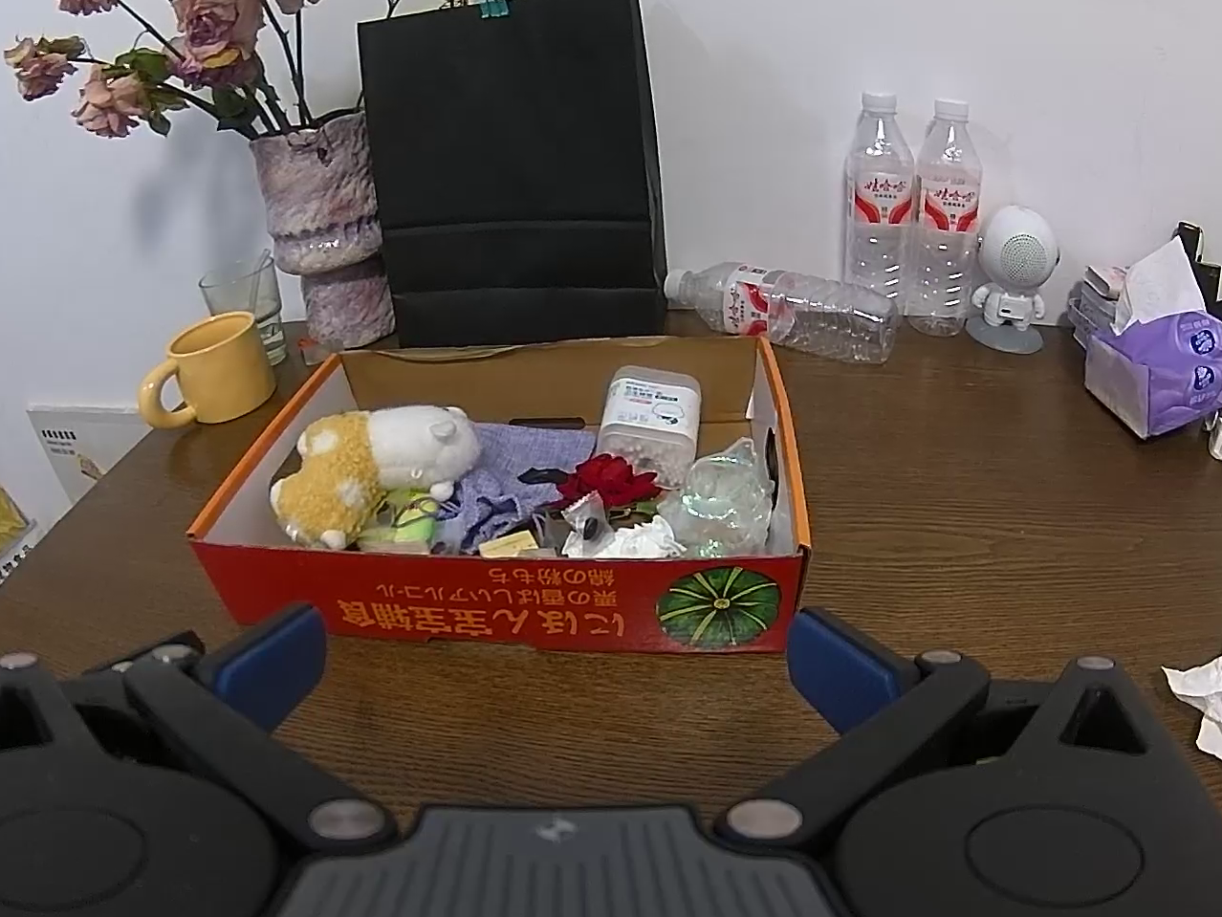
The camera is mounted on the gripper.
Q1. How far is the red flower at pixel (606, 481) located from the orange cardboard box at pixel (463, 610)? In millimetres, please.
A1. 123 mm

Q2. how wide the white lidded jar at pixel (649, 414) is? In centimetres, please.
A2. 6.3 cm

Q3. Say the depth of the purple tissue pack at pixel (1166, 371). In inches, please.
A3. 15.7 in

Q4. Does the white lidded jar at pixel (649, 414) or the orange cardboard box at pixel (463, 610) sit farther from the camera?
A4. The white lidded jar

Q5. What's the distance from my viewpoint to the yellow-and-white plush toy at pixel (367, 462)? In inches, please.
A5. 17.1 in

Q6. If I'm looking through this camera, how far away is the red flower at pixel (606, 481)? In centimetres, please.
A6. 42.4 cm

